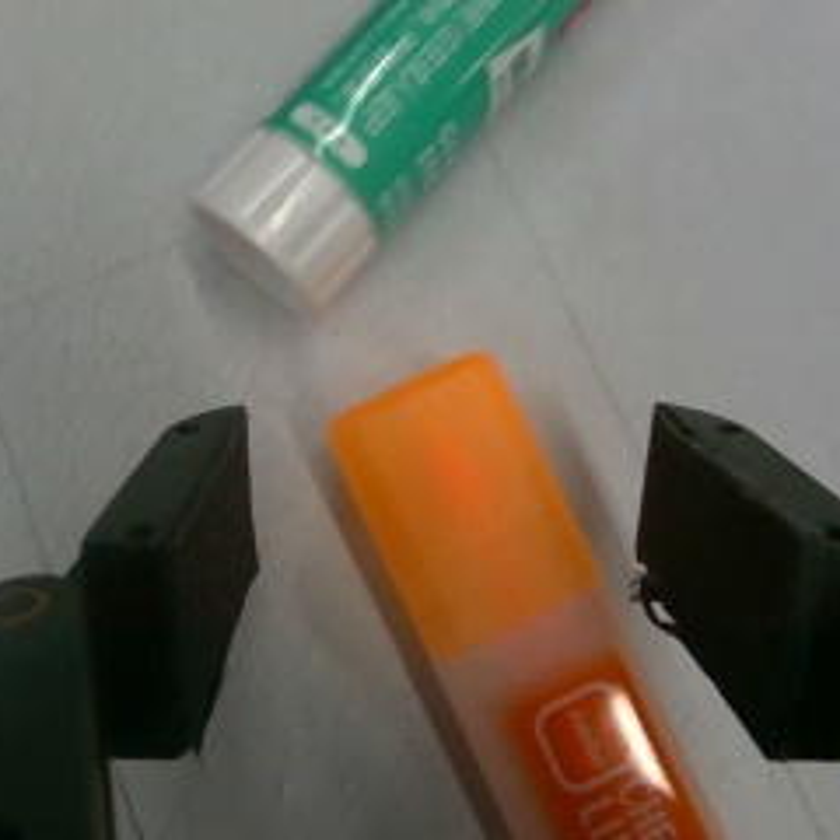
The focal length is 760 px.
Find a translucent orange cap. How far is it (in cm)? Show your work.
Pixel: (481, 547)
Edges: (404, 387), (519, 623)
Span in the image = √((519 − 404)² + (623 − 387)²) = 263 px
Actual span ≈ 3.5 cm
Distance = focal length × actual span ÷ span in the image = 760 × 3.5 ÷ 263 = 10.1 cm
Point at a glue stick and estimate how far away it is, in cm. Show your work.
Pixel: (358, 145)
Edges: (329, 59), (450, 166)
Span in the image = √((450 − 329)² + (166 − 59)²) = 162 px
Actual span ≈ 2.3 cm
Distance = focal length × actual span ÷ span in the image = 760 × 2.3 ÷ 162 = 10.8 cm
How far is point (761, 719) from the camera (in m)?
0.074
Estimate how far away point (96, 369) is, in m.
0.124
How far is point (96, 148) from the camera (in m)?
0.130
